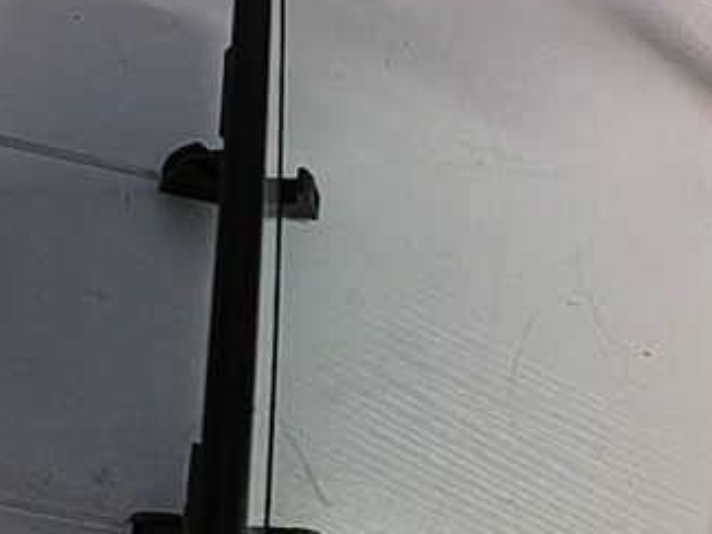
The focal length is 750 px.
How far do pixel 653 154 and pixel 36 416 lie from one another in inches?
16.23

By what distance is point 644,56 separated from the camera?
0.530 meters

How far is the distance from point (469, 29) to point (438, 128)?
0.092 m

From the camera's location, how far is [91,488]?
0.885ft

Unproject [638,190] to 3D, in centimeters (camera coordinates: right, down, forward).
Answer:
(18.3, -4.9, 45.9)

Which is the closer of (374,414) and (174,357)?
(174,357)

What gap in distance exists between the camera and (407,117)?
1.339ft

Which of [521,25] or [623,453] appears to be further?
[521,25]

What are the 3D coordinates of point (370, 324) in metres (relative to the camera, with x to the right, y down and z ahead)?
(0.007, 0.026, 0.347)

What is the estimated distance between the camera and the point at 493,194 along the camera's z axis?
1.341 ft

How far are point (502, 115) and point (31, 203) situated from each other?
0.895 feet

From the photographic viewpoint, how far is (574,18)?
513 mm

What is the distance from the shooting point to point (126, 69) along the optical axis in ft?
1.167

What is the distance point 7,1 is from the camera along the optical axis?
34.8 centimetres

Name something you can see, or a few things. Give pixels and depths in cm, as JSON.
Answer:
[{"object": "board", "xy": [245, 201], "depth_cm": 9.3}]

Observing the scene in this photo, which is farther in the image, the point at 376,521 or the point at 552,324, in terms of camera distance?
the point at 552,324

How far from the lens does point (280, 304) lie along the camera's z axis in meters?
0.334

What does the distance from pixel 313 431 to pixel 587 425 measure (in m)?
0.150
